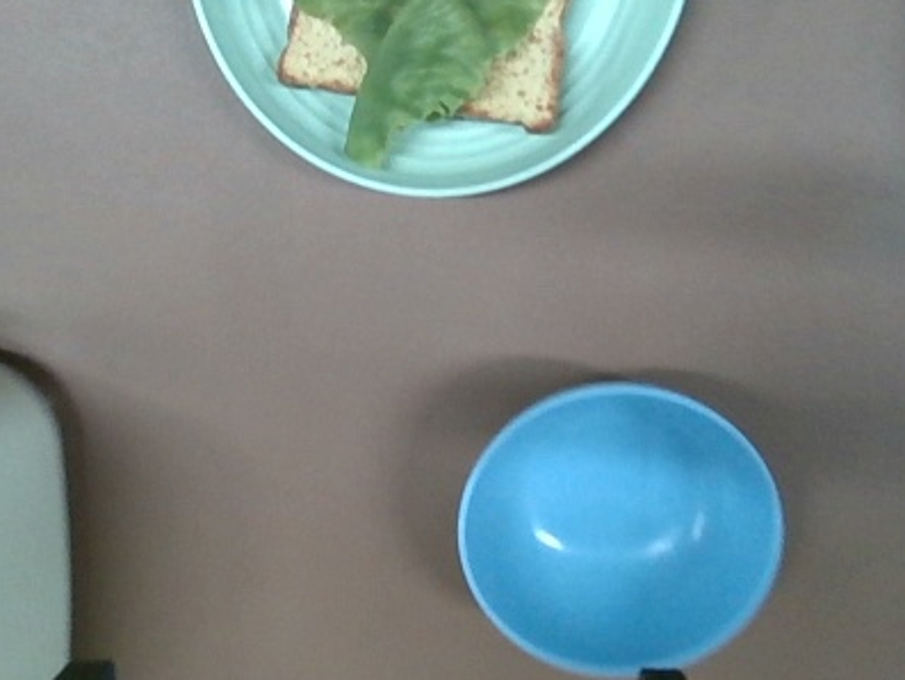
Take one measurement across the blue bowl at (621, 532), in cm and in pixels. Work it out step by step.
Actual size ≈ 13.6 cm
Edges: (459, 530), (783, 530)
Size in pixels = 783 − 459 = 324 px
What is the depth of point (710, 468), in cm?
39.3
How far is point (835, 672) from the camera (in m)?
0.440
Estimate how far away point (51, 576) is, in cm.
43.2
